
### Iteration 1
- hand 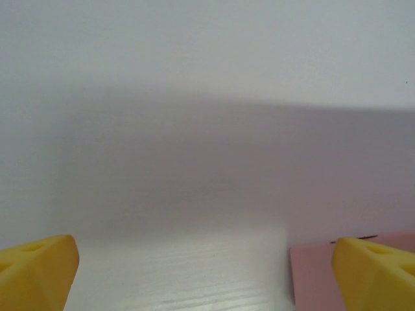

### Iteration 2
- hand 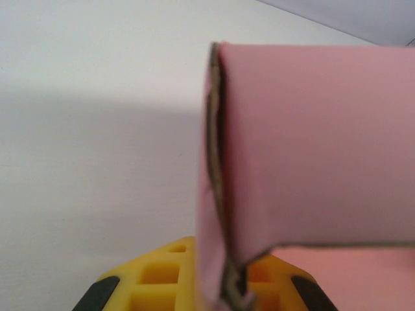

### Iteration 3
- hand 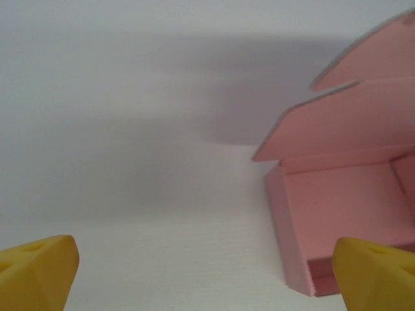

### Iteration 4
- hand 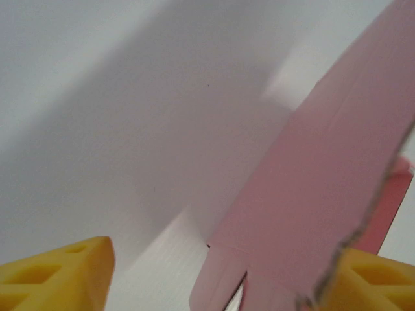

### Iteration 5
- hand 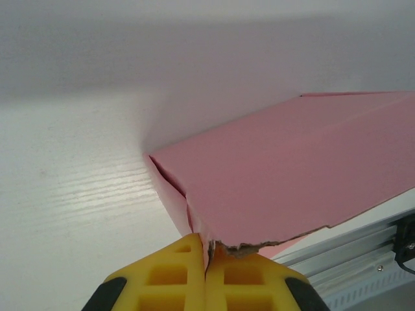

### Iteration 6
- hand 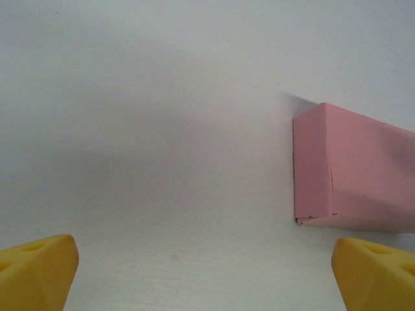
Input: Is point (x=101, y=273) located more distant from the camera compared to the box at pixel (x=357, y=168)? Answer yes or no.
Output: No.
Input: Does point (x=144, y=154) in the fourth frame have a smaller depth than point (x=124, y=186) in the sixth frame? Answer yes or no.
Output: No.
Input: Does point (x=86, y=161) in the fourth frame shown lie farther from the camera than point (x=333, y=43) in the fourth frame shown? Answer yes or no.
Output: No.
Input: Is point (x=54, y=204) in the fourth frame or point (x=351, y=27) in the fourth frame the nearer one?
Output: Point (x=54, y=204) in the fourth frame.
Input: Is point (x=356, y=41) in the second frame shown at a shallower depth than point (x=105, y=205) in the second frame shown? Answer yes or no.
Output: No.
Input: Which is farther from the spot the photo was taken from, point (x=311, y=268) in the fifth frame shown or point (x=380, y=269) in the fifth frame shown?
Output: Point (x=380, y=269) in the fifth frame shown.
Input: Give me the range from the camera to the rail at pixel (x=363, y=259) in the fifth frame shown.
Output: 363 mm.
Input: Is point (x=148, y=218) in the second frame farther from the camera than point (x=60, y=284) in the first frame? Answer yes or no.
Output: Yes.
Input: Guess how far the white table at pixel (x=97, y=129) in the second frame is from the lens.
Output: 215 mm.
